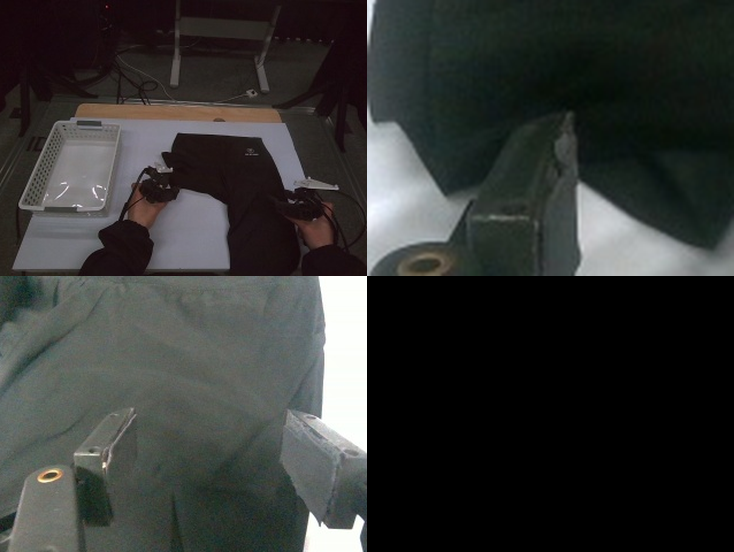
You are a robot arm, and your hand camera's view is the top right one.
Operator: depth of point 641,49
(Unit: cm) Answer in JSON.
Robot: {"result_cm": 14.3}
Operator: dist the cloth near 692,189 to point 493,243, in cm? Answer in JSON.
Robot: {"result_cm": 7.3}
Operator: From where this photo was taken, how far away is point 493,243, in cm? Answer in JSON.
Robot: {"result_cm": 7.5}
